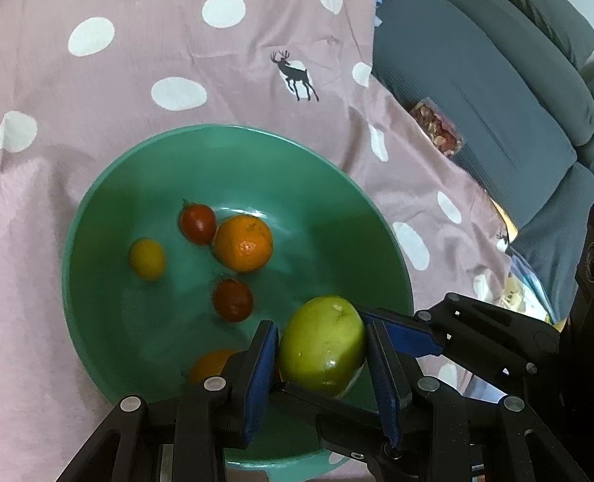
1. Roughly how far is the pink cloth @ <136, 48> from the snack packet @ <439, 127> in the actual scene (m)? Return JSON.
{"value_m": 0.532}
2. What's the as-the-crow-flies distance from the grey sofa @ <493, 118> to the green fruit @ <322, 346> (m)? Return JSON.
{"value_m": 0.658}
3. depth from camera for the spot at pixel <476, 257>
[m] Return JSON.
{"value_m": 0.448}
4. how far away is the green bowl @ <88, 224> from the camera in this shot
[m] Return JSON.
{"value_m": 0.125}
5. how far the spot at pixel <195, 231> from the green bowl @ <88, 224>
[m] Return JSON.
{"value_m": 0.091}
